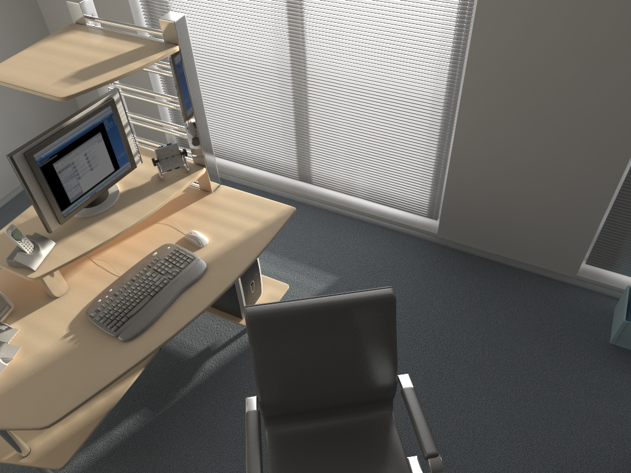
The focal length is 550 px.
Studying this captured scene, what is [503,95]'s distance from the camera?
8.36 feet

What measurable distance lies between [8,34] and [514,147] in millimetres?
3121

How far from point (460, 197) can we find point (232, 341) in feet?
4.85

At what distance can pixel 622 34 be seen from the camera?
85.2 inches

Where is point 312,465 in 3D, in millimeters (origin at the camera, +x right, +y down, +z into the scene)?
(-12, 793, 1894)

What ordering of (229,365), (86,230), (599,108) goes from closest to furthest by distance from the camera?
(86,230) < (599,108) < (229,365)

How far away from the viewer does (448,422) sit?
2.53 m

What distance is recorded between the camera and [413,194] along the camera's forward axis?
3.29 meters

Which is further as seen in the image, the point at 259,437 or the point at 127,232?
the point at 127,232

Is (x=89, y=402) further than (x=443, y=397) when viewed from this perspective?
No

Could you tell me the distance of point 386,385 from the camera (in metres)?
1.89

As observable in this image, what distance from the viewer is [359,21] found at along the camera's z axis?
270cm

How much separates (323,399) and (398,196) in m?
1.73

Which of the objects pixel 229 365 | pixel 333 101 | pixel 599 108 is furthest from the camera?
pixel 333 101

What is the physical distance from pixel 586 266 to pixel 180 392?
231cm

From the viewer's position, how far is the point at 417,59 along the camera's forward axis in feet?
8.85

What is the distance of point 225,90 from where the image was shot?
3.41 m

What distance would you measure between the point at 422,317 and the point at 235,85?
5.82 feet

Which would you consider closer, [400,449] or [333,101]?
[400,449]

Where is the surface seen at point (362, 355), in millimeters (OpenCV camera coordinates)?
(157, 397, 1818)

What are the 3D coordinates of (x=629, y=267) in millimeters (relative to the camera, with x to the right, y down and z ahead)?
(1690, 167, 2941)

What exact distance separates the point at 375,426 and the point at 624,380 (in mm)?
1421

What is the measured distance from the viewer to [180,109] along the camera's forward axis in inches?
93.1
